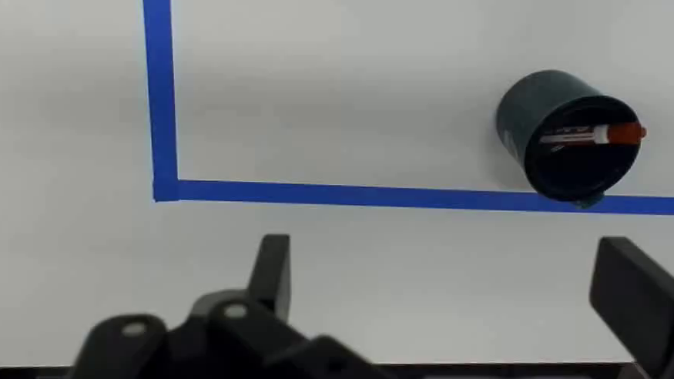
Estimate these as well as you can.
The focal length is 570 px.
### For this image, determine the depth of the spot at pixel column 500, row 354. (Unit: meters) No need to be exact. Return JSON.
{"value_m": 0.74}

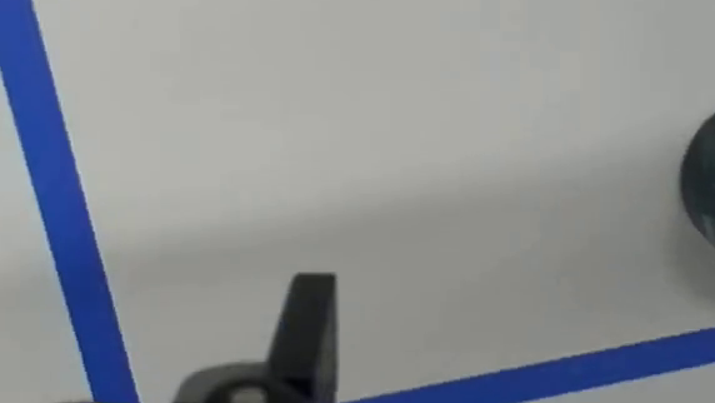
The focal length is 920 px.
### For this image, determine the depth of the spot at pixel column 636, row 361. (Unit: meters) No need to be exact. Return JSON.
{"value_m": 0.53}

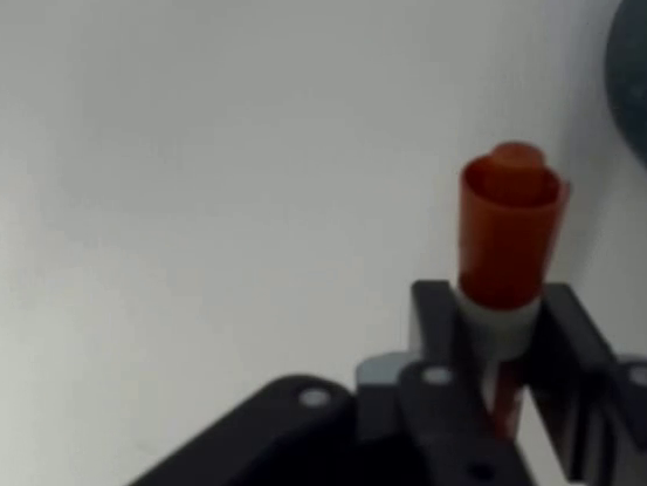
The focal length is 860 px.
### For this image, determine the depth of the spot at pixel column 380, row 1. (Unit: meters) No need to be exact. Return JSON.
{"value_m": 0.29}

